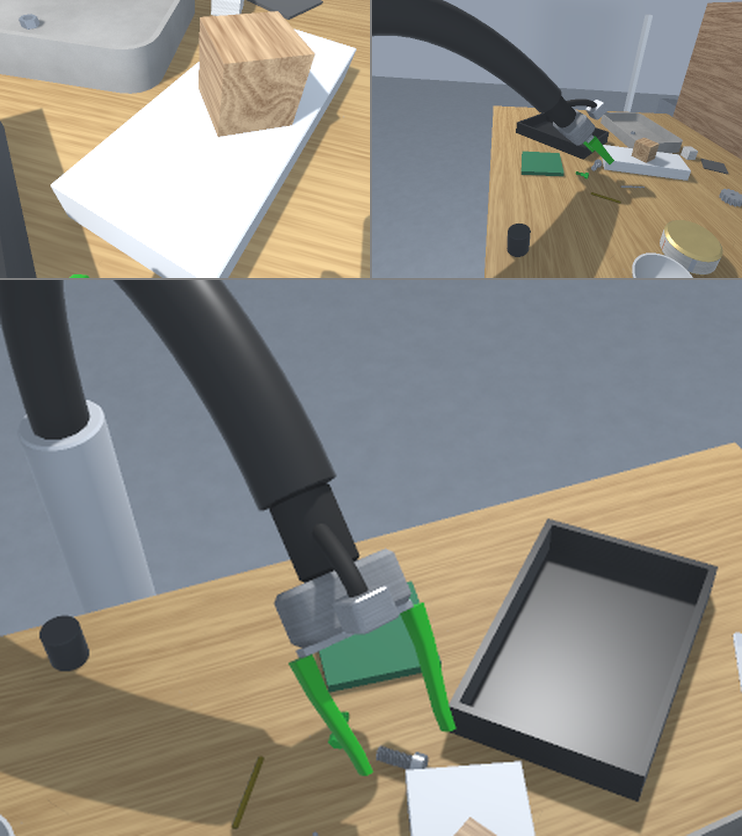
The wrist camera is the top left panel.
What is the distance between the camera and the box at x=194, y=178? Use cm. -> around 14.3 cm
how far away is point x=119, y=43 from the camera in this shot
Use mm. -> around 277 mm
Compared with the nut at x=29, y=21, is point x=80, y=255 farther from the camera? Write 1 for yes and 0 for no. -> 0
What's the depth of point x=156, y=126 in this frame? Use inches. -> around 6.6 in
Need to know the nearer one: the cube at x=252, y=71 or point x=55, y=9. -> the cube at x=252, y=71
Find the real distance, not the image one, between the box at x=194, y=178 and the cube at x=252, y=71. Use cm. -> around 5.4 cm
